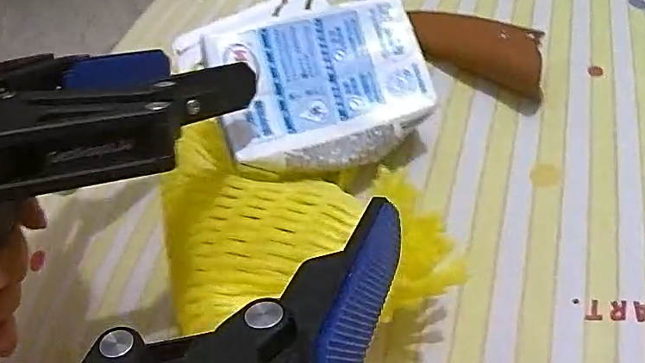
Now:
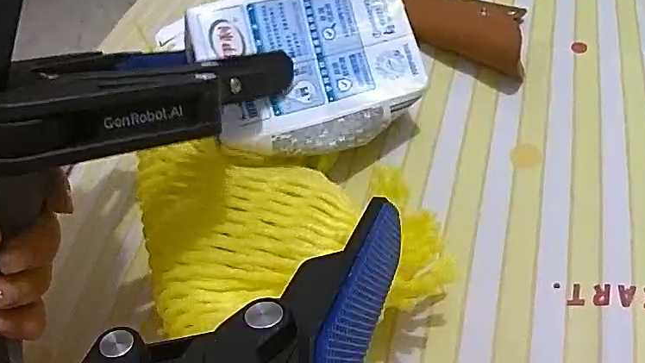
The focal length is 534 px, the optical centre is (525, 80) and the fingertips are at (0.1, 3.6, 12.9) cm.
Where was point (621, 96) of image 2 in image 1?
[635, 118]
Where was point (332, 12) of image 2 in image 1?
[342, 34]
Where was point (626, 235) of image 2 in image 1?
[641, 253]
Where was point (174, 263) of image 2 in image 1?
[191, 268]
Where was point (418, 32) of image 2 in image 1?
[435, 52]
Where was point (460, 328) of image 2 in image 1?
[483, 341]
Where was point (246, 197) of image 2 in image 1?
[260, 206]
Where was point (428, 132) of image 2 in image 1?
[450, 151]
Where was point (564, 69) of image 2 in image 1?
[580, 92]
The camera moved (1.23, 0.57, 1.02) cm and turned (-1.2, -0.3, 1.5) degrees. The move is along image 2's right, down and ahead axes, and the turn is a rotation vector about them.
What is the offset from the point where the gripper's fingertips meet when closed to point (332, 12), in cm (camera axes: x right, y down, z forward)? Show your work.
Same point in image 1: (342, 34)
Lens distortion: too large to triangulate
Depth by eye ≈ 23.6 cm
Right of the camera ≈ -9.0 cm
Down from the camera ≈ -3.2 cm
Offset = (right, down, depth) − fingertips = (-9.0, -3.2, 23.6) − (0.1, 3.6, 12.9) = (-9.1, -6.8, 10.7) cm
Would closing now pinch that exact spot? no
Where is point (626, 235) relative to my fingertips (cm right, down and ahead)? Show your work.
Same point in image 1: (641, 253)
Lens distortion: too large to triangulate
Depth by eye ≈ 22.2 cm
Right of the camera ≈ 4.4 cm
Down from the camera ≈ 6.8 cm
Offset = (right, down, depth) − fingertips = (4.4, 6.8, 22.2) − (0.1, 3.6, 12.9) = (4.3, 3.2, 9.3) cm
Would closing now pinch that exact spot? no
